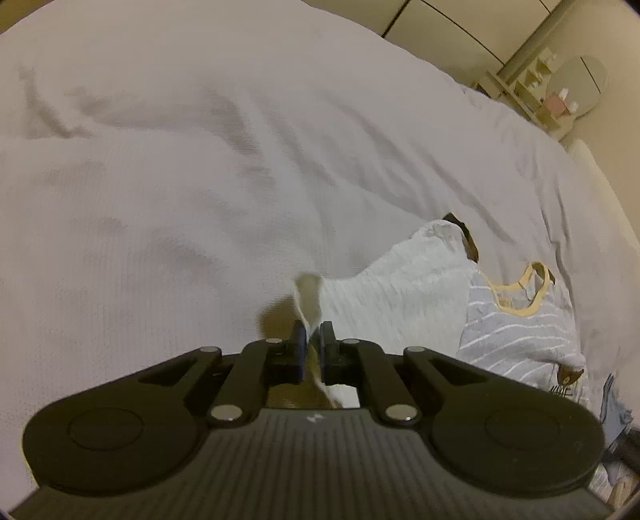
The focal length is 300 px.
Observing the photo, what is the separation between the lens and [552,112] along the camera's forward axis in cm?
116.5

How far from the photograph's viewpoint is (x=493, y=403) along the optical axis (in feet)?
0.197

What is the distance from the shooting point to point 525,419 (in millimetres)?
52

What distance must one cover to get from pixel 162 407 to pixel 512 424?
3.34 inches

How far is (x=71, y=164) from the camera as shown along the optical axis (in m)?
0.147

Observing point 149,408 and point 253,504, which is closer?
point 253,504

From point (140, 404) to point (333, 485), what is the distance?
50 millimetres

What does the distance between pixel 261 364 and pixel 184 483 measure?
0.151 ft

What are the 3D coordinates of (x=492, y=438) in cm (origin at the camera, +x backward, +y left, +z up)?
(-4.9, -3.8, -3.8)

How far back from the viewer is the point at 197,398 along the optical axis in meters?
0.071

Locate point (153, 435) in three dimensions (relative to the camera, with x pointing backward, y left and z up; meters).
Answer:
(-0.051, 0.037, -0.038)

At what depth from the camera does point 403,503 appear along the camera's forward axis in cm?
3.9

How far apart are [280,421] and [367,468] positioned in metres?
0.023

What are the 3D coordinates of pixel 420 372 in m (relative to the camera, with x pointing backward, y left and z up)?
(-0.081, -0.030, -0.031)

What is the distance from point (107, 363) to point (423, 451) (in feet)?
0.482

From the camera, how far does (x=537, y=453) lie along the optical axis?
4.0 centimetres

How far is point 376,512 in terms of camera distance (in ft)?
0.122

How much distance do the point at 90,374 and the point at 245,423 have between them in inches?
4.44

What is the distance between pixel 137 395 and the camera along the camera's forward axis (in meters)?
0.063
